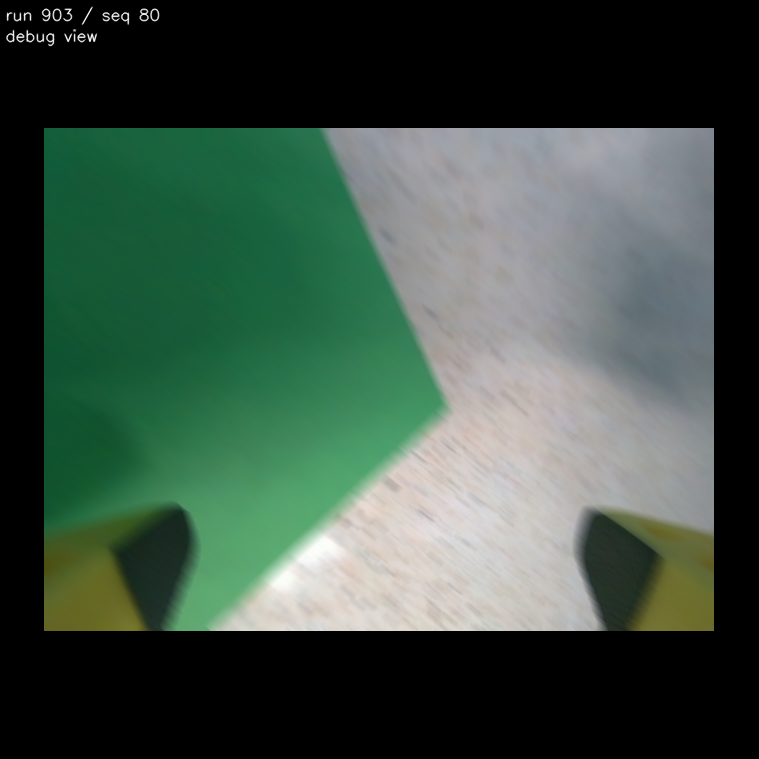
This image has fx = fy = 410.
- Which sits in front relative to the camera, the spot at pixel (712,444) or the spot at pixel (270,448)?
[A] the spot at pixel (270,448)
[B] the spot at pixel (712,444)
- A
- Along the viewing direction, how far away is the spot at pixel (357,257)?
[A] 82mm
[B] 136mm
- B
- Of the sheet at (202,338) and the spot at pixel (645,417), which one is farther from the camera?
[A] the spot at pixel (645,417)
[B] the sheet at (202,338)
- A
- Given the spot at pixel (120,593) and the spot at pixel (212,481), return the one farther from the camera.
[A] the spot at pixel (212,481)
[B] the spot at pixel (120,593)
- A
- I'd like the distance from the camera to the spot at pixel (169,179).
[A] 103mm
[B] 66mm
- A
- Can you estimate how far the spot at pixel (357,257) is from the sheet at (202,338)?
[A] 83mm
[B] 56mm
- B
